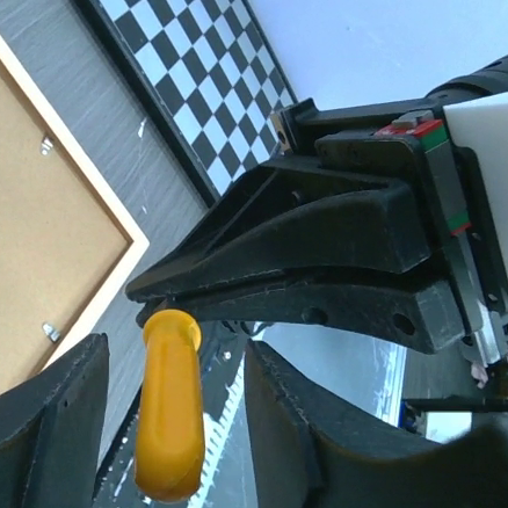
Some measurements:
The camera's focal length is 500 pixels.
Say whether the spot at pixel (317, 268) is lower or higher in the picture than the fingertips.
higher
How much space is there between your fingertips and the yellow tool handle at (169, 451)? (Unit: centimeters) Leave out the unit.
4.8
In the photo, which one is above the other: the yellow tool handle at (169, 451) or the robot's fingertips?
the robot's fingertips
